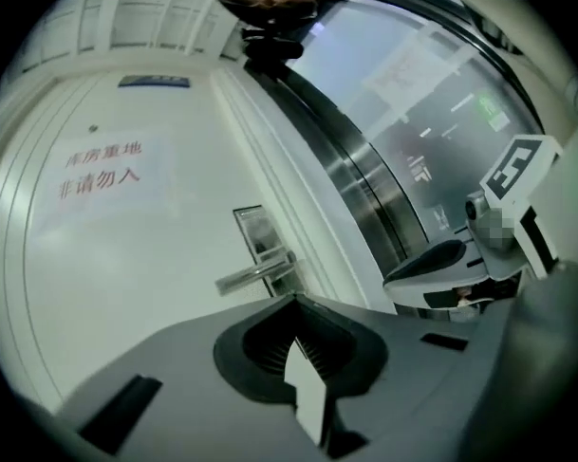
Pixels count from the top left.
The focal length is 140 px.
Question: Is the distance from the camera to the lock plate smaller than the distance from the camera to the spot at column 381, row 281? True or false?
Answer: True

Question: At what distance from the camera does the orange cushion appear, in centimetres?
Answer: There isn't an orange cushion in this view.

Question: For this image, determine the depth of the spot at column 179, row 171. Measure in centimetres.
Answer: Roughly 23.9 centimetres

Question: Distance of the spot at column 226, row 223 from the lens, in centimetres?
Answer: Roughly 25.7 centimetres

